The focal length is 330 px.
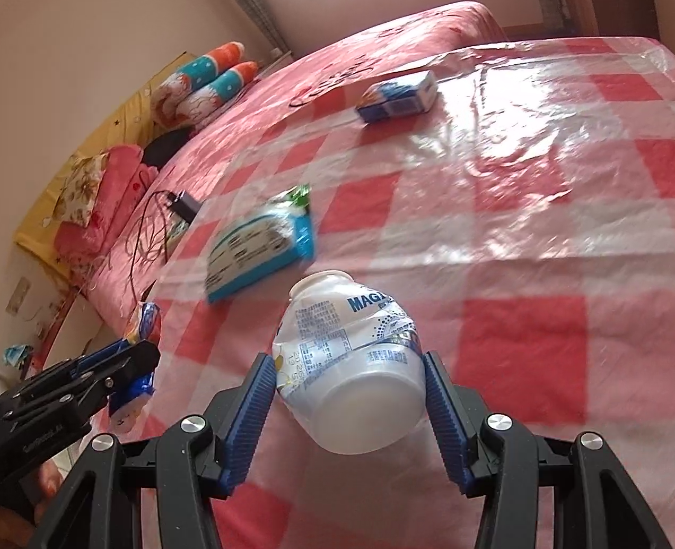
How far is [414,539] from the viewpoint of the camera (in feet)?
0.30

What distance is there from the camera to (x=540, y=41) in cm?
24.2

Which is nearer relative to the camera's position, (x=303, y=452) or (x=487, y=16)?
(x=303, y=452)

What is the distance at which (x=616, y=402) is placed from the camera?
7.8 cm

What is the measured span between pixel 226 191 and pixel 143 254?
0.61 meters

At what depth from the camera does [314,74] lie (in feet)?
3.53

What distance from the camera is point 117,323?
734 millimetres

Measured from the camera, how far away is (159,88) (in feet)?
5.28

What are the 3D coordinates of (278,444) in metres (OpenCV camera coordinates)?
(-0.031, 0.086, 0.148)

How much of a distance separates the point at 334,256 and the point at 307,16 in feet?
9.73

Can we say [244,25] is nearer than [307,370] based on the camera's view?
No

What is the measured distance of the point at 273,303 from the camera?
0.21 m

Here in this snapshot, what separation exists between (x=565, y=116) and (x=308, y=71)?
4.327ft

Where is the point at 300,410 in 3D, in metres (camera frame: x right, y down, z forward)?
(-0.013, 0.045, 0.103)

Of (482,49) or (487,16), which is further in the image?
(487,16)

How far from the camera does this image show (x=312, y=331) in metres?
0.12

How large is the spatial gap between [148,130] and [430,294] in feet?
7.96

